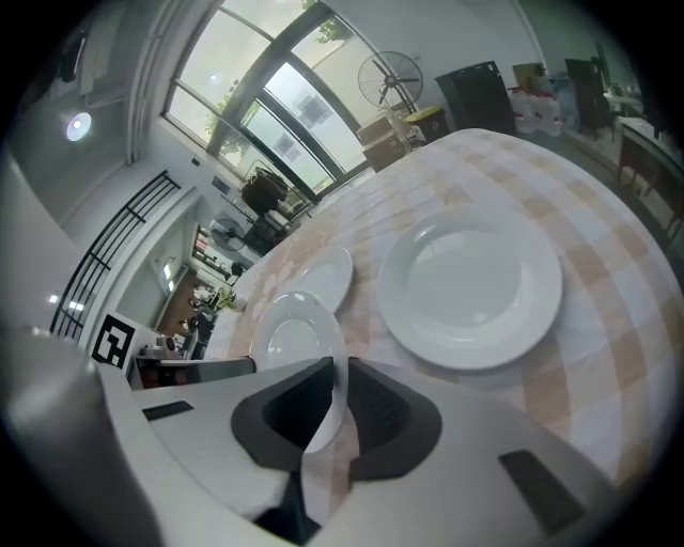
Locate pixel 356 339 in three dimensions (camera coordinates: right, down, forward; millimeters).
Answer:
(13, 65, 152)

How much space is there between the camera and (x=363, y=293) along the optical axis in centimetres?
17.9

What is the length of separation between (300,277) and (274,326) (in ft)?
0.482

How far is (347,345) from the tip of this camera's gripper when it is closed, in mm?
53

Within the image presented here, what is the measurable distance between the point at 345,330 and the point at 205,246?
6.178 m

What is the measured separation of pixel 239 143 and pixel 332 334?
394.1 cm

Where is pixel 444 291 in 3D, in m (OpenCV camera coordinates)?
(0.082, 0.013, 0.117)

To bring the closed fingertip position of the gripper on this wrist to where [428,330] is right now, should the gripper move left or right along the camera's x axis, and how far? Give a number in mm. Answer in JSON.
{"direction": "right", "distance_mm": 70}

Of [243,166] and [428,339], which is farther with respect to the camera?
[243,166]

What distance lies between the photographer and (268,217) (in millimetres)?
3310

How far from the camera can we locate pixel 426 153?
262 mm

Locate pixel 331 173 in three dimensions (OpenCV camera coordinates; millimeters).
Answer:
(-224, -1992, 2819)

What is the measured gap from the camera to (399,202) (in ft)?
0.754

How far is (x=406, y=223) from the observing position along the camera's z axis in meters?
0.193

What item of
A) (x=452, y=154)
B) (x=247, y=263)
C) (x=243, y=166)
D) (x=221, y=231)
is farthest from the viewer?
(x=247, y=263)

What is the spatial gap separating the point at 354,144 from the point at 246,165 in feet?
7.344

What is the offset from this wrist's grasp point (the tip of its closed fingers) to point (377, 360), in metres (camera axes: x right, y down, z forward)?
(0.037, 0.021, 0.019)

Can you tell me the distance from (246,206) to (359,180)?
2440 mm

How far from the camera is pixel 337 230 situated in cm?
31.4

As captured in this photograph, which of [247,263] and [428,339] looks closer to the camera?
[428,339]

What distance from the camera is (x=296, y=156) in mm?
2554

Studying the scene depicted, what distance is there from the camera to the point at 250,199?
273.3 centimetres

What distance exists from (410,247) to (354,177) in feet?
10.688

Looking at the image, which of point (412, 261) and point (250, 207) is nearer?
point (412, 261)

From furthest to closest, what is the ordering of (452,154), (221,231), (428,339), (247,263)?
1. (247,263)
2. (221,231)
3. (452,154)
4. (428,339)

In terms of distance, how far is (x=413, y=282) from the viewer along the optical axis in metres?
0.141

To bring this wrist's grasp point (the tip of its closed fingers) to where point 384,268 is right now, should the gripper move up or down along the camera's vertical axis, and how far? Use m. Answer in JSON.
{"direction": "up", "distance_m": 0.059}
